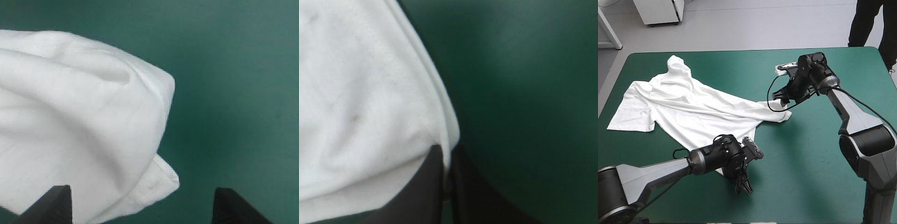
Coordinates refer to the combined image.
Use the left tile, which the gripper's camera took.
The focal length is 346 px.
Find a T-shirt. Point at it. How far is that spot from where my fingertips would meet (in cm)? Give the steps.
Where the fingertips would meet: pixel (142, 211), depth ≈ 12.2 cm
T-shirt: pixel (40, 116), depth ≈ 16.2 cm
Ahead = object depth - fingertip depth = 16.2 - 12.2 = 4.0 cm
Right of the fingertips ≈ -4.7 cm
Down from the fingertips ≈ -3.4 cm
Distance = sqrt(ahead^2 + right^2 + down^2) = sqrt(4.0^2 + (-4.7)^2 + (-3.4)^2) = 7.0 cm
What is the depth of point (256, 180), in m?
0.179
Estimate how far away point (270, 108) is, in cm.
17.3
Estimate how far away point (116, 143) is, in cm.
15.3
